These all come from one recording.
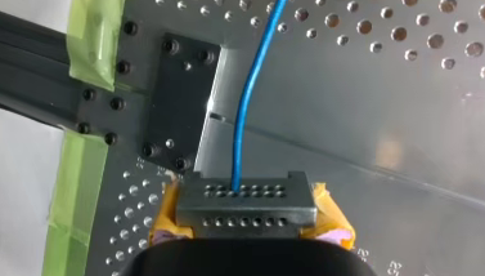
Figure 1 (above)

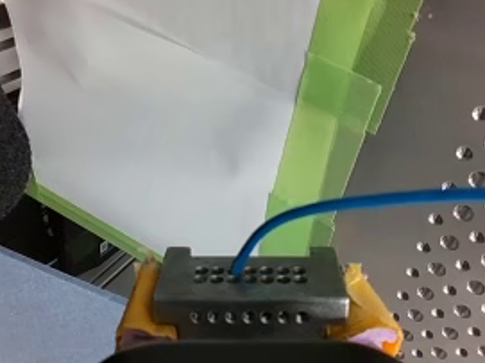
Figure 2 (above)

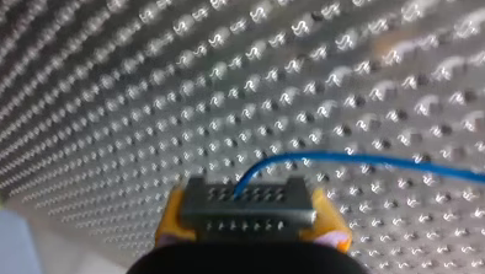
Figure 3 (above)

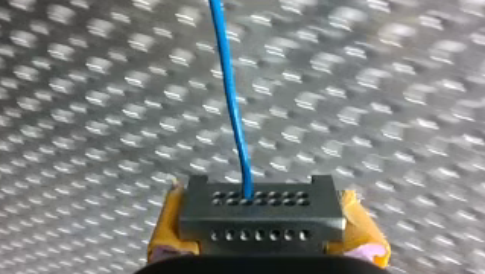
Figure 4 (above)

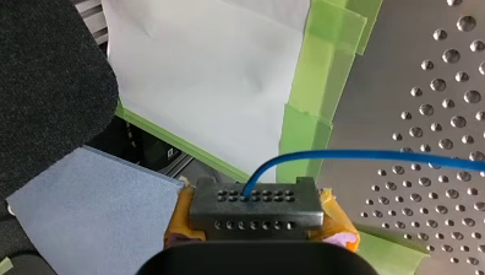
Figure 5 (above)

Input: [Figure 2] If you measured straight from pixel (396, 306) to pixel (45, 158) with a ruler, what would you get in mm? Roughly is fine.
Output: 321 millimeters.
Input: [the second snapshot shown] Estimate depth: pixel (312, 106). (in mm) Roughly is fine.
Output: 269 millimeters.
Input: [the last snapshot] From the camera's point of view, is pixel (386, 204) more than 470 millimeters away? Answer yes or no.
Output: No.
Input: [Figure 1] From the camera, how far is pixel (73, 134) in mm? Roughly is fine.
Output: 336 millimeters.
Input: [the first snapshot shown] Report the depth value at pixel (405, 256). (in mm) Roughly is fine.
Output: 236 millimeters.
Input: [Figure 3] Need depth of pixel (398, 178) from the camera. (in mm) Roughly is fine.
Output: 199 millimeters.
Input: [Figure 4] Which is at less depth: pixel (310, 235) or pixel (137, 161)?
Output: Pixel (310, 235).
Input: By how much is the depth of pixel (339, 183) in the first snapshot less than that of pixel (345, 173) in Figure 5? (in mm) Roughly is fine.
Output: 71 millimeters.
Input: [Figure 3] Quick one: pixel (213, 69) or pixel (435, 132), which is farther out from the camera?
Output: Pixel (213, 69).
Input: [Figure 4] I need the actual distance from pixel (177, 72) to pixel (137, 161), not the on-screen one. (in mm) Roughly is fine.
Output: 68 millimeters.
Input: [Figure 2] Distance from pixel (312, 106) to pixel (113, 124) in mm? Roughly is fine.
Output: 175 millimeters.
